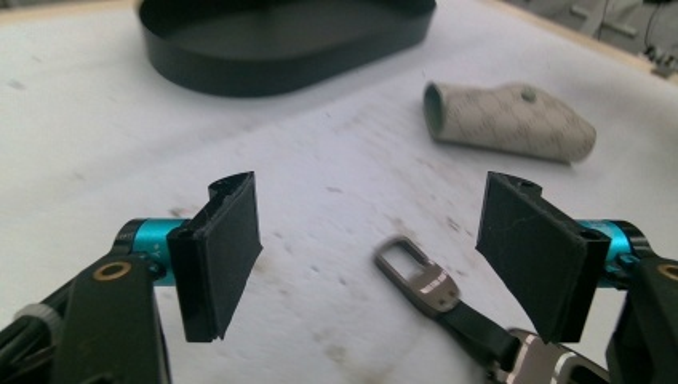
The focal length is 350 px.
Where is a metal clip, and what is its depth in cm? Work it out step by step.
Position in the image: (429, 288)
Edges: (385, 243), (450, 308)
Size in the image = √((450 − 385)² + (308 − 243)²) = 92 px
True size ≈ 4.3 cm
Distance from the camera = focal length × true size / size in the image = 350 × 4.3 / 92 = 16.4 cm
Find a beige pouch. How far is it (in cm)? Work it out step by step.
Position in the image: (509, 117)
Edges: (424, 102), (596, 132)
Size in the image = √((596 − 424)² + (132 − 102)²) = 175 px
True size ≈ 11.7 cm
Distance from the camera = focal length × true size / size in the image = 350 × 11.7 / 175 = 23.4 cm
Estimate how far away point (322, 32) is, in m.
0.337
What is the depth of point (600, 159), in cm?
26.2
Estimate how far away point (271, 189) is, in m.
0.192
